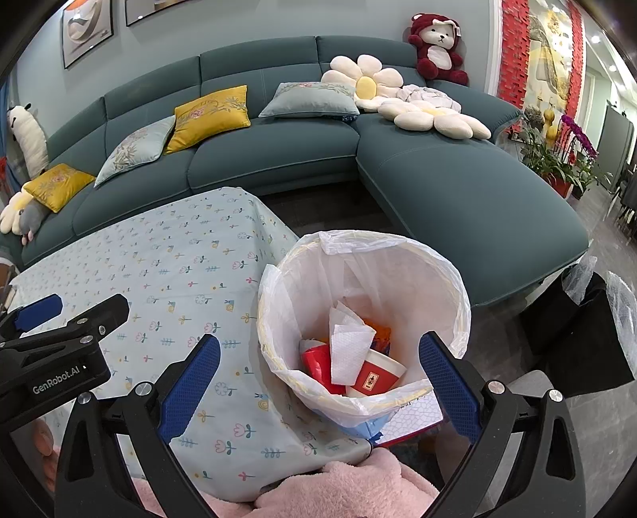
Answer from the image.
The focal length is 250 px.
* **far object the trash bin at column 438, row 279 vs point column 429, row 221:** Point column 429, row 221
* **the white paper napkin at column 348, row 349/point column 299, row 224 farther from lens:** Point column 299, row 224
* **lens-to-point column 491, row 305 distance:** 45.4 cm
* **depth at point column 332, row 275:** 38.5 cm
